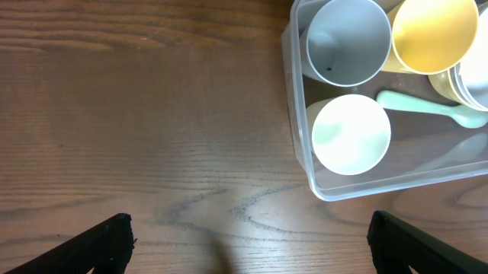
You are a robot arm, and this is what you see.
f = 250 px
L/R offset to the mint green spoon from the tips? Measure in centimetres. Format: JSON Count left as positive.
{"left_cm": -28.6}
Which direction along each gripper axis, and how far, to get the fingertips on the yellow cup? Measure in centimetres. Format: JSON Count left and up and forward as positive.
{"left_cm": -18.1, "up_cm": 6.7, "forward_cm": 18.8}
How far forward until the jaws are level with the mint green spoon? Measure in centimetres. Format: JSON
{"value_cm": 22.0}
